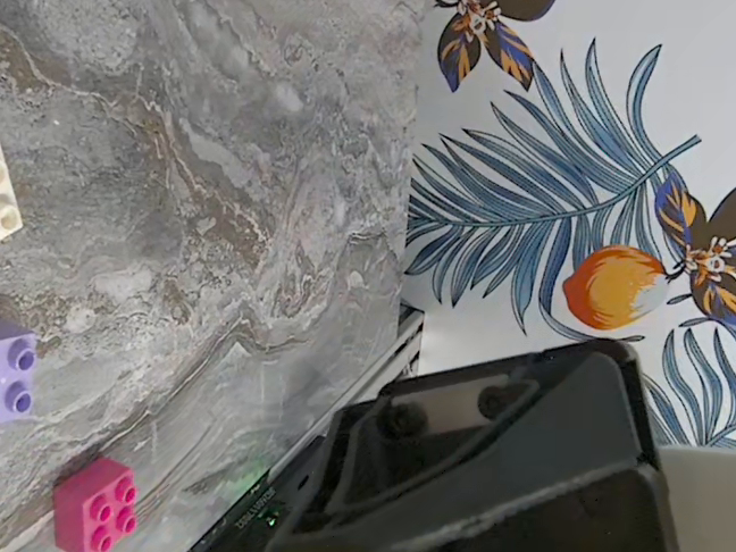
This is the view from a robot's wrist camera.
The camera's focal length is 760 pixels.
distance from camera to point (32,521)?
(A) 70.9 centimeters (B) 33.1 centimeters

(B) 33.1 centimeters

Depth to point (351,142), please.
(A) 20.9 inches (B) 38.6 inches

(A) 20.9 inches

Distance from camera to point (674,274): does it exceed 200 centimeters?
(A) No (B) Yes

(A) No

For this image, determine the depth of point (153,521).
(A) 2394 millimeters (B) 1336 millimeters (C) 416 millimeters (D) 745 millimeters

(C) 416 millimeters

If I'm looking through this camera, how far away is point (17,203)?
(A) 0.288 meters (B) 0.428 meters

(A) 0.288 meters

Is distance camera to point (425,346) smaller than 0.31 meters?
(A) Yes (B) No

(B) No

